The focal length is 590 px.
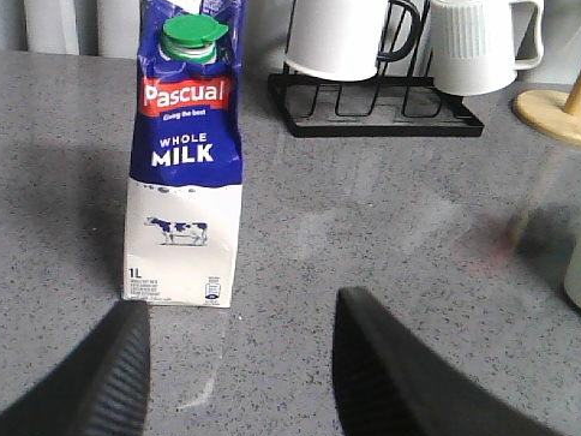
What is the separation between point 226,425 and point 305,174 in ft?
0.912

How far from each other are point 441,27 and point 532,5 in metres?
0.090

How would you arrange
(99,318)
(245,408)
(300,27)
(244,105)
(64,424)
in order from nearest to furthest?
(64,424) → (245,408) → (99,318) → (300,27) → (244,105)

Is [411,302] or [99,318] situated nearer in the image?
[99,318]

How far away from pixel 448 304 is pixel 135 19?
0.494 metres

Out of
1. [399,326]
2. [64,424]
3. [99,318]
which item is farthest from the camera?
[99,318]

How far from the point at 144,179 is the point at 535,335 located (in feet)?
0.991

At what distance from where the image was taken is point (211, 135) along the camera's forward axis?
33.1 cm

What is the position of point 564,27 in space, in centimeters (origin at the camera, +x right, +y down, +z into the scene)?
(36.4, -25.4, 79.6)

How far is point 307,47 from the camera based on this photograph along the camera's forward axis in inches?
22.13

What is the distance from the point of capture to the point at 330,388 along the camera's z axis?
377 mm

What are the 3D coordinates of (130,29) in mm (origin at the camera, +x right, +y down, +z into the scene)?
(-196, -230, 700)

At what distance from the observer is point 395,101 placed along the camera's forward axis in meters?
0.717

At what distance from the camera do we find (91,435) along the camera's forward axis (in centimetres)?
7.9

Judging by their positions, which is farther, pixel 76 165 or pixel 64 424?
pixel 76 165

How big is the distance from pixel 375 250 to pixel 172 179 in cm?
21.5

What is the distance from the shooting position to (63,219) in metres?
0.461

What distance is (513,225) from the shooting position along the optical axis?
1.811ft

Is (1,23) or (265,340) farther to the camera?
(1,23)

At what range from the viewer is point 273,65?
762 mm

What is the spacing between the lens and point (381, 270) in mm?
473

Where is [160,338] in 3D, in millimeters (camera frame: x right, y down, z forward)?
(-85, 78, 384)

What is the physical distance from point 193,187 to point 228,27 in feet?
0.307
